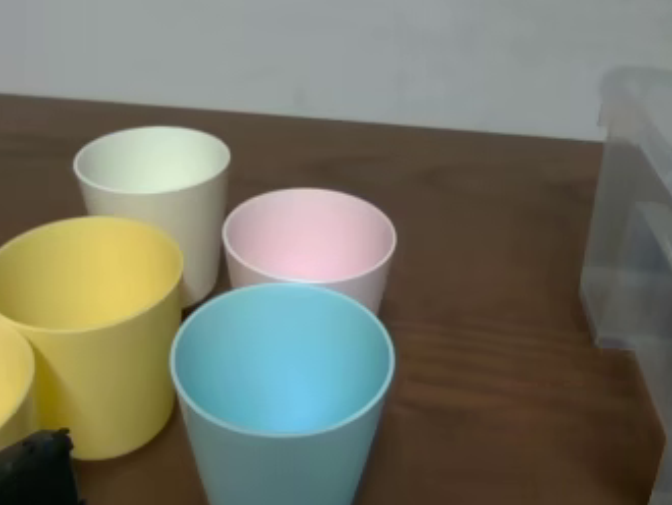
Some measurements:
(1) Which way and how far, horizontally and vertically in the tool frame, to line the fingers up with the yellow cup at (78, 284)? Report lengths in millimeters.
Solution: The gripper should go 135 mm to the left and 81 mm down.
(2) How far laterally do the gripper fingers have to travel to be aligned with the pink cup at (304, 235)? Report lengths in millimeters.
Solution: It's 38 mm to the left.
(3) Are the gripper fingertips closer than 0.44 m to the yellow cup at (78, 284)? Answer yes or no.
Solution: yes
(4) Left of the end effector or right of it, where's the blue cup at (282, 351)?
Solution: left
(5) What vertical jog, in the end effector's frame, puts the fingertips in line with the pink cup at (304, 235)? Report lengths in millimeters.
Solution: The up/down move of the end effector in its own frame that lines it up with the pink cup at (304, 235) is 78 mm down.
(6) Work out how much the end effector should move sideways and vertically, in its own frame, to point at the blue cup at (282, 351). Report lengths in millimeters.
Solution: In the gripper's own frame, pointing the fingers straight at the blue cup at (282, 351) calls for a shift of 40 mm to the left and 93 mm down.
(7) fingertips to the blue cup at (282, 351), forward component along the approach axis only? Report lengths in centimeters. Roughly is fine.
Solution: The blue cup at (282, 351) is 15 cm ahead.
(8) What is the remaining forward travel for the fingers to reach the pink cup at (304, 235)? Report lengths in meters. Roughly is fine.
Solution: 0.23 m forward.
